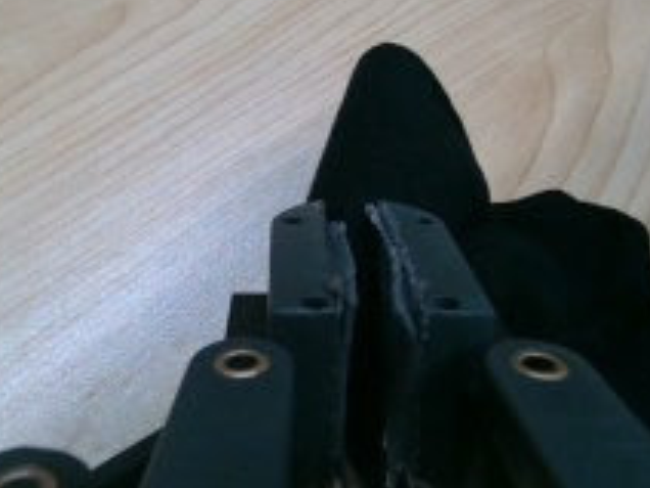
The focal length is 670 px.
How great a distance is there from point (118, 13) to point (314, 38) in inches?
2.37

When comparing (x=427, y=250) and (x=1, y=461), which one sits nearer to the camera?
(x=1, y=461)

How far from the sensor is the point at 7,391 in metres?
0.129

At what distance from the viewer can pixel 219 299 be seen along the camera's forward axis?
151mm

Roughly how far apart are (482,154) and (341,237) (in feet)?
0.361

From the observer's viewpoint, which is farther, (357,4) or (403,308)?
(357,4)

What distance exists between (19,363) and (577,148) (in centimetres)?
16.7

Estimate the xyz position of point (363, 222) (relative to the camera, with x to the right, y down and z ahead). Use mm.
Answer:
(6, -3, 102)

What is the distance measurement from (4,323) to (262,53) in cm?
10.7

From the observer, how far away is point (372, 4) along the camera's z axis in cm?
22.2

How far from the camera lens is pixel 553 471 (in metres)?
0.057

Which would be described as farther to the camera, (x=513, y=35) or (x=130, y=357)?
(x=513, y=35)

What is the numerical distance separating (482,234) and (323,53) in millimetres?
95

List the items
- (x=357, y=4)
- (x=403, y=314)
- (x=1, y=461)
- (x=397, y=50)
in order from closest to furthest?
(x=1, y=461)
(x=403, y=314)
(x=397, y=50)
(x=357, y=4)

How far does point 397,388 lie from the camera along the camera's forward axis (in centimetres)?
8.4

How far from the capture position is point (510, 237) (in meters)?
0.137

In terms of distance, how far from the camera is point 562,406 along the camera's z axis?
0.066 meters

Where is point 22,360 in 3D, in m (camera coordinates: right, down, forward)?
(-0.062, 0.024, 0.132)

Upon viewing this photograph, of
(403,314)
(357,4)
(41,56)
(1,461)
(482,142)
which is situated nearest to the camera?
(1,461)

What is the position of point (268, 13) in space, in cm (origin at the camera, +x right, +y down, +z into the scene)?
(-1.8, -7.3, 20.7)

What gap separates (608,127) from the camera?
0.216 m

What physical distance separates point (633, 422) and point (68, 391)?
10.6cm

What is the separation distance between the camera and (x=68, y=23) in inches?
7.28
